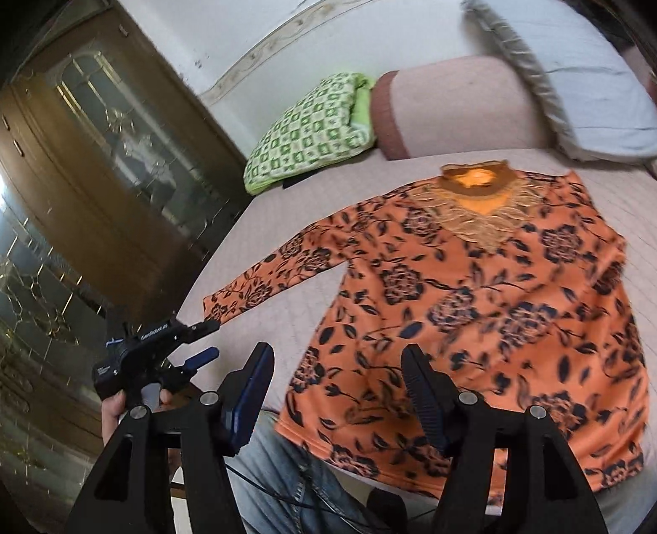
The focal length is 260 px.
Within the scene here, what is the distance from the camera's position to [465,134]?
52.8 cm

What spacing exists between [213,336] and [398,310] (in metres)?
0.422

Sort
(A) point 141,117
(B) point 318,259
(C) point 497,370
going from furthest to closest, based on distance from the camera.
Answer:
1. (A) point 141,117
2. (B) point 318,259
3. (C) point 497,370

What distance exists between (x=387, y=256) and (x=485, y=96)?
49.8 centimetres

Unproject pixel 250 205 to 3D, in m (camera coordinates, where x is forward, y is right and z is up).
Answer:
(0.941, -0.298, 0.236)

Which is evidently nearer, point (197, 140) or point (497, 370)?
point (497, 370)

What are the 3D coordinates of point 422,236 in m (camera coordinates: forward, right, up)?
(0.414, 0.157, 0.052)

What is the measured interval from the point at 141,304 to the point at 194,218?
47.9 centimetres

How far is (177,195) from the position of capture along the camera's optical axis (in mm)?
1044

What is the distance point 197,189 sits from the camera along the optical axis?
1118 millimetres

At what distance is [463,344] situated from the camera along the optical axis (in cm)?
25.9

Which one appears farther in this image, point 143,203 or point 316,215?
point 143,203

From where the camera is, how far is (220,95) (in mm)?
1063

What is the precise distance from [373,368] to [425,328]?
8.1 cm

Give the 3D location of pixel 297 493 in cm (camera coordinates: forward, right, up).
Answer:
(24.2, -4.2, -29.7)

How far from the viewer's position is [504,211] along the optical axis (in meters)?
0.354

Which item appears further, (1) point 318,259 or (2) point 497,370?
(1) point 318,259

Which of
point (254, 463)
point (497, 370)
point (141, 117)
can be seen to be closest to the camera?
point (497, 370)

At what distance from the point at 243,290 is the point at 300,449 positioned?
37.6cm

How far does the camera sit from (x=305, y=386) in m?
0.325

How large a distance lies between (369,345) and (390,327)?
3.7cm

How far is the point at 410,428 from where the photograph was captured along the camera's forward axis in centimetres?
22.7

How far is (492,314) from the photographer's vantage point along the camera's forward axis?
264 millimetres
